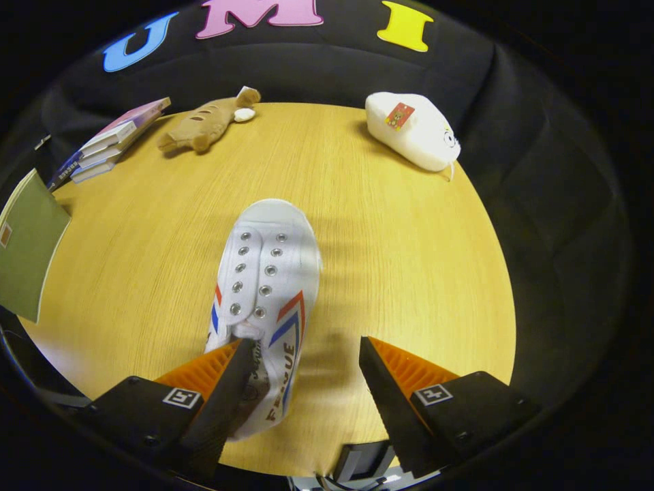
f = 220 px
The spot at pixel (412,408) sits 6.1 cm from the camera.
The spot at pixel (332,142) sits 35.4 cm from the camera.
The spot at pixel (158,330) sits 17.0 cm from the camera.
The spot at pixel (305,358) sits 17.9 cm from the camera.
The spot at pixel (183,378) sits 7.4 cm from the camera.
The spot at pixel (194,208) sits 25.6 cm from the camera.
